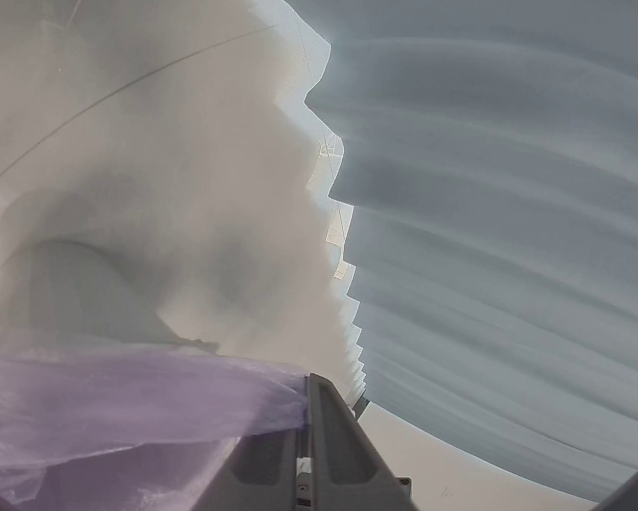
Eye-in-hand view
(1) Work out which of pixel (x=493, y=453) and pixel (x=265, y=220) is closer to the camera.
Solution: I'd say pixel (x=265, y=220).
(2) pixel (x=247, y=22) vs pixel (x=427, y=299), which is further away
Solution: Pixel (x=427, y=299) is farther.
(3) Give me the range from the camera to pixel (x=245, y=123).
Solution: Around 37.7 cm.
